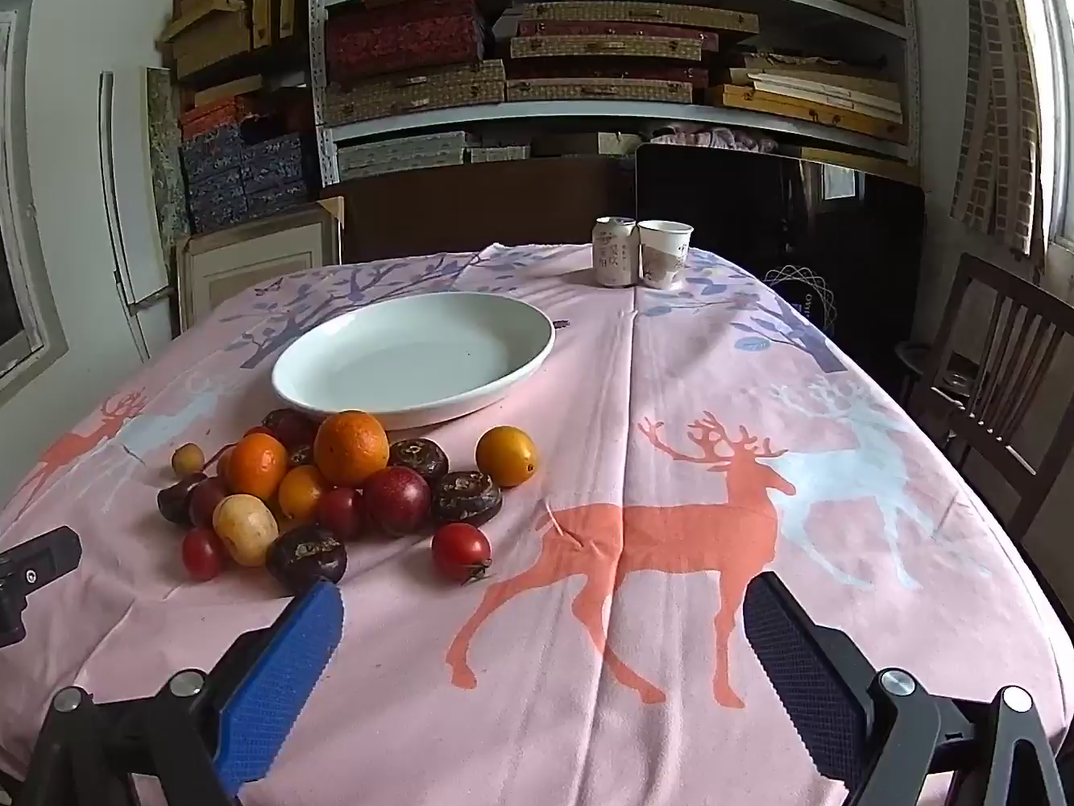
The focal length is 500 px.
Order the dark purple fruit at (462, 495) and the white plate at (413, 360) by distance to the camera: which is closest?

Going with the dark purple fruit.

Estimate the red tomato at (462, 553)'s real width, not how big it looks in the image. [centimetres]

About 3.0cm.

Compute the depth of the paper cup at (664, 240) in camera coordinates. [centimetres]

It's about 59.3cm away.

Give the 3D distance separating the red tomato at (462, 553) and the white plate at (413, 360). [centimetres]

Approximately 27.1cm.

